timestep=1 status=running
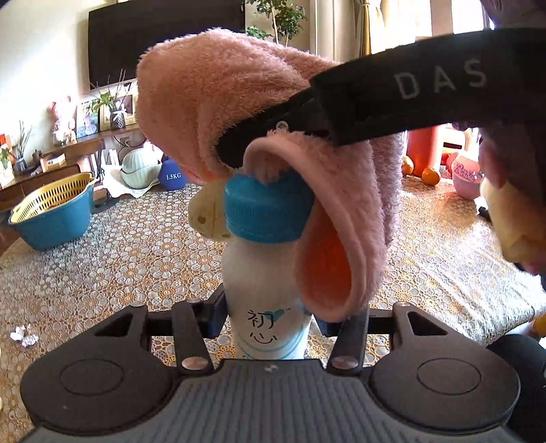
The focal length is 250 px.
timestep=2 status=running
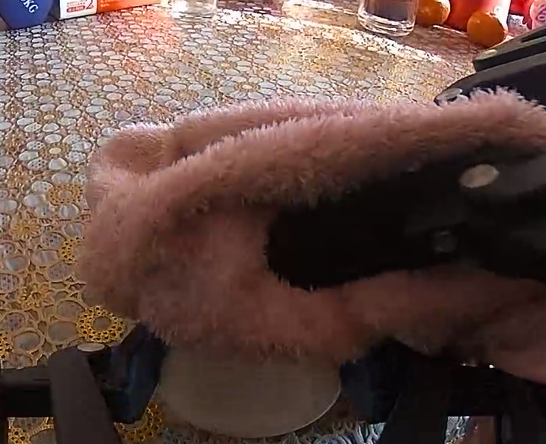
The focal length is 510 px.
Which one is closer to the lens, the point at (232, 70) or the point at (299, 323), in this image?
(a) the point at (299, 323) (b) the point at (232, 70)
(a)
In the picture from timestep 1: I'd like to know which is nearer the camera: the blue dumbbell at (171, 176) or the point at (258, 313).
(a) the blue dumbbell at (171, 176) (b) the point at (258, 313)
(b)
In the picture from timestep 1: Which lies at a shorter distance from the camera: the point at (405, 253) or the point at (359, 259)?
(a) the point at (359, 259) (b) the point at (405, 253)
(a)
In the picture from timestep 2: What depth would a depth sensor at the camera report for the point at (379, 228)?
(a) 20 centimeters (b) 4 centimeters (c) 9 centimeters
(c)
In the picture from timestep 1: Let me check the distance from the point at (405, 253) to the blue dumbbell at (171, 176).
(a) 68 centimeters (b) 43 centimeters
(b)
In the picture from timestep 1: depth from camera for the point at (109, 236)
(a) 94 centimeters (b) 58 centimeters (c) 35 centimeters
(c)
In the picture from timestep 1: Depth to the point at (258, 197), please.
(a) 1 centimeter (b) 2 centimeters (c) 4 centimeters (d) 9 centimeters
(d)
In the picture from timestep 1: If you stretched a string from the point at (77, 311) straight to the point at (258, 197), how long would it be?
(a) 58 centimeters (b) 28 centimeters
(b)
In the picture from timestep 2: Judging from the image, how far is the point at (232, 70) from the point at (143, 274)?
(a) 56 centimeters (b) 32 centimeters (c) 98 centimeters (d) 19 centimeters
(b)
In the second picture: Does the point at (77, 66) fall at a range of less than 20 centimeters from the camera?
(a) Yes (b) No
(b)
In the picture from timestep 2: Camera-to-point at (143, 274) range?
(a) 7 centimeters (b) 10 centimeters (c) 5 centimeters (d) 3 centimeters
(b)
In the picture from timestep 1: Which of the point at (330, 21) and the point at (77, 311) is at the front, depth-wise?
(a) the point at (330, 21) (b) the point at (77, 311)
(b)
